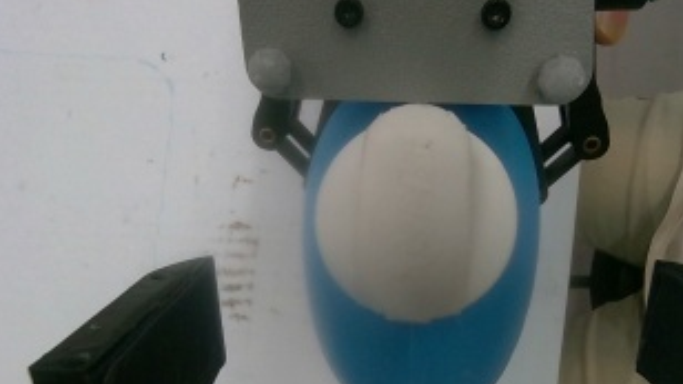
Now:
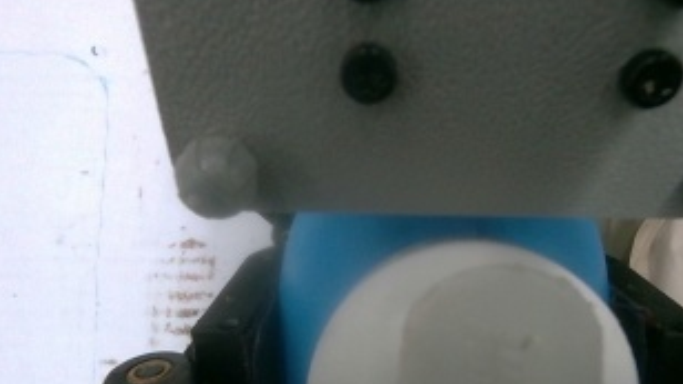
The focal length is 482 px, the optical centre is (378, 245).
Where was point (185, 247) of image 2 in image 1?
[232, 228]
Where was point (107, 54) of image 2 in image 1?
[174, 59]
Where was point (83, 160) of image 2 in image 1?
[149, 150]
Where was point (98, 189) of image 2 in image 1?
[161, 176]
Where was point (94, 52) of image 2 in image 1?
[163, 57]
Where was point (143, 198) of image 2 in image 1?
[198, 185]
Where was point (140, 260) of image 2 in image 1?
[194, 239]
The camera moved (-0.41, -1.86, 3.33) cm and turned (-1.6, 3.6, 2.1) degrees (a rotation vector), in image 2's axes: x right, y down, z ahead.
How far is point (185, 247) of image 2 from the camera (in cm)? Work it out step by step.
In image 1: (232, 228)
Lens distortion: small
Corrected for the turn = (232, 228) rotated by (1.6, -3.6, -2.1) degrees = (197, 220)
Disparity in y = 220 - 247 = -27 px
Pixels from centre = 220 - 245 = -25 px
Depth = (focal length · move down - pixels from centre · move ahead) / disparity = (482 · (-1.86) - (-25) · 3.33) / (-27) = (-896.52 - (-83.25)) / (-27) = -813.27 / (-27) = 30.1 cm
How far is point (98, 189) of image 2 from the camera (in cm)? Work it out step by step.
In image 1: (161, 176)
Lens distortion: small
Corrected for the turn = (161, 176) rotated by (1.6, -3.6, -2.1) degrees = (120, 169)
Disparity in x = 120 - 98 = 22 px
Pixels from centre = 120 - 378 = -258 px
Depth = (focal length · move right - pixels from centre · move ahead) / disparity = (482 · (-0.41) - (-258) · 3.33) / 22 = (-197.62 - (-859.14)) / 22 = 661.52 / 22 = 30.1 cm
